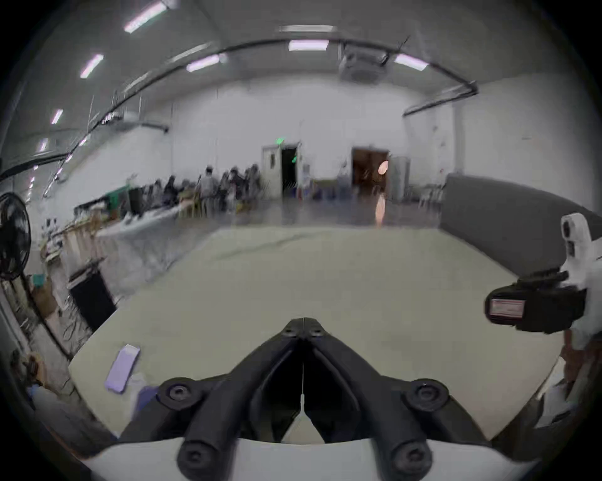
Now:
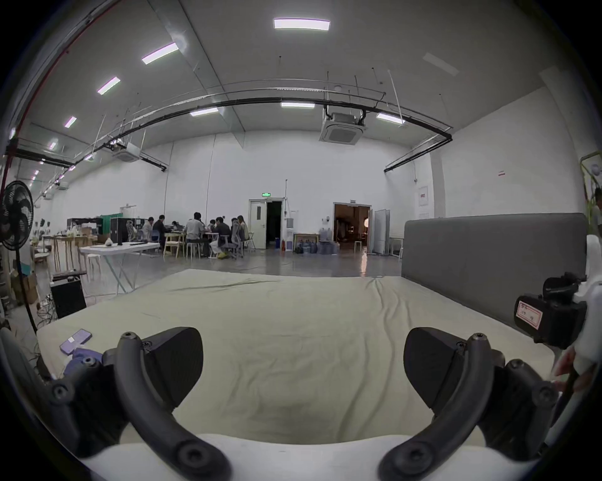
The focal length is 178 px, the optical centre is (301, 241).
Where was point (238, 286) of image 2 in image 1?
[288, 242]
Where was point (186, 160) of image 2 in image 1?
[189, 116]
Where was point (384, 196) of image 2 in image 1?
[402, 142]
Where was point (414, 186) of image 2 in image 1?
[434, 134]
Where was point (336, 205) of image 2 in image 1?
[354, 149]
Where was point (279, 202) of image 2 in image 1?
[294, 148]
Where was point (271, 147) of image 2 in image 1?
[281, 92]
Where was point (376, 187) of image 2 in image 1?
[395, 132]
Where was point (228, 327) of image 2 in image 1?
[306, 296]
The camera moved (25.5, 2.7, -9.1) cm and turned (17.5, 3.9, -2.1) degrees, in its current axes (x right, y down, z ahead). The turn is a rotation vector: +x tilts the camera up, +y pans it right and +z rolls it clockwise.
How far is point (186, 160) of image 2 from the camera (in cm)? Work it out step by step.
Match in image 1: (189, 116)
Lens distortion: too large to triangulate
Depth ≈ 671.9 cm
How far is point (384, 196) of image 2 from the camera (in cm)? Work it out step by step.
Match in image 1: (402, 142)
Lens distortion: too large to triangulate
Depth ≈ 725.5 cm
